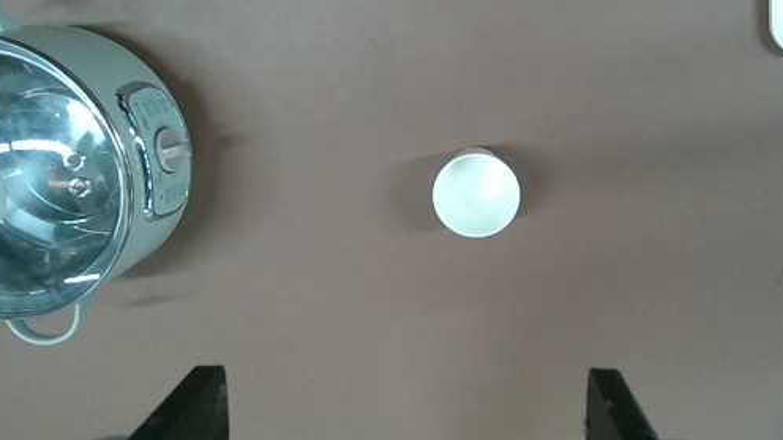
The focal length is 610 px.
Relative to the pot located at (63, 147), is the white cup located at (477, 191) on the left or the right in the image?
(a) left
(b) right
b
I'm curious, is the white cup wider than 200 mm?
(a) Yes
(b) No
b
